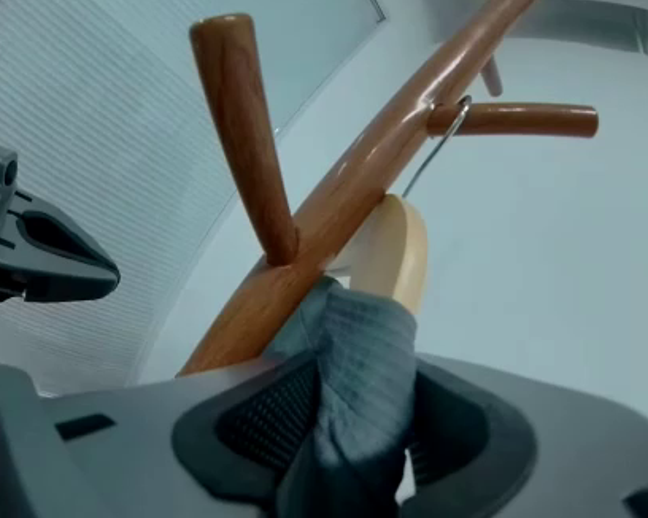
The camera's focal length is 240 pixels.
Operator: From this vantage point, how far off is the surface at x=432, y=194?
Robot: 61.4 centimeters.
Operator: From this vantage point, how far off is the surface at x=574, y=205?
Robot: 35.7 centimeters.
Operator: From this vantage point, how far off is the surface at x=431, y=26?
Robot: 78.0 centimeters.
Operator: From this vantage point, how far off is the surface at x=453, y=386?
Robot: 6.7 centimeters.
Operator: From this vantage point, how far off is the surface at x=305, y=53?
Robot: 65.8 centimeters.
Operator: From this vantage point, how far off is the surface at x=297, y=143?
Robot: 82.1 centimeters.
